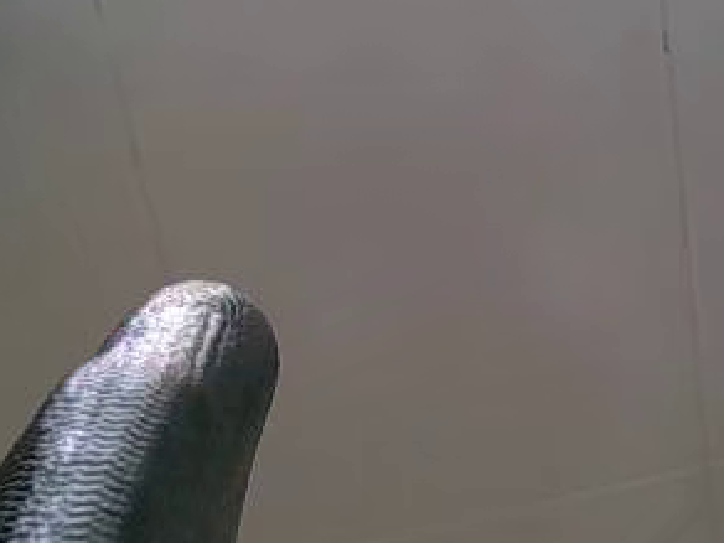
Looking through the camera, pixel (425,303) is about 383 mm away.
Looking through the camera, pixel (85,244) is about 366 mm away.
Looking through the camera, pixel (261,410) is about 102 mm away.
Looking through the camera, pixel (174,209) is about 364 mm away.
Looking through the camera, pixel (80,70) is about 346 mm away.
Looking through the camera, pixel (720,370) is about 401 mm away.
